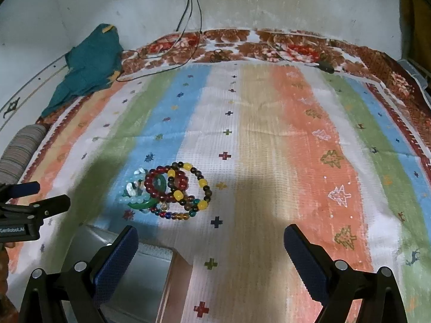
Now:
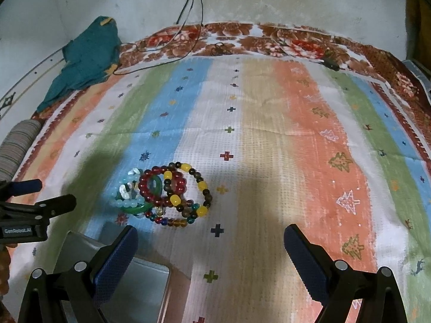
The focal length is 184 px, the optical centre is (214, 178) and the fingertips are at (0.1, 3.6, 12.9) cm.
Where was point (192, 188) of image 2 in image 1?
[194, 185]
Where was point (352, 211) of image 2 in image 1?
[343, 204]
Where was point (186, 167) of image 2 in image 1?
[187, 166]
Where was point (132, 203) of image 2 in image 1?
[138, 199]
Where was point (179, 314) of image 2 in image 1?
[181, 299]
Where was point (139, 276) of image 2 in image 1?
[143, 266]
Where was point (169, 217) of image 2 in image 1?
[173, 212]
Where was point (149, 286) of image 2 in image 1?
[153, 274]
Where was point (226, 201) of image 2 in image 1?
[224, 196]
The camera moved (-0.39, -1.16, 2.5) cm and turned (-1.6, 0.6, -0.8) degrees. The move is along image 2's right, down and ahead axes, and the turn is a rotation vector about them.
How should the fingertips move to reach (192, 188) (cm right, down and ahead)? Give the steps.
Match in image 1: (194, 185)
Lens distortion: small
Without the rotation = (194, 185) rotated by (1.6, -0.6, 0.8) degrees = (192, 180)
Shift in y = 180 - 188 = -8 px, too small to triangulate
Depth by eye ≈ 25.5 cm
Right of the camera = (x - centre x) · depth / focal length = (192 - 214) · 25.5 / 184 = -3.0 cm
Down from the camera = (y - centre y) · depth / focal length = (188 - 178) · 25.5 / 184 = 1.4 cm
Offset = (right, down, depth) - fingertips = (-3.0, 1.4, 25.5) - (0.1, 3.6, 12.9) = (-3.1, -2.2, 12.6) cm
Between the fingers? no
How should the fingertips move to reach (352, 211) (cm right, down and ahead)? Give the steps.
Match in image 1: (343, 204)
Lens distortion: too large to triangulate
Depth by eye ≈ 20.6 cm
Right of the camera ≈ 19.8 cm
Down from the camera ≈ 4.8 cm
Offset = (right, down, depth) - fingertips = (19.8, 4.8, 20.6) - (0.1, 3.6, 12.9) = (19.7, 1.2, 7.7) cm
Between the fingers? no
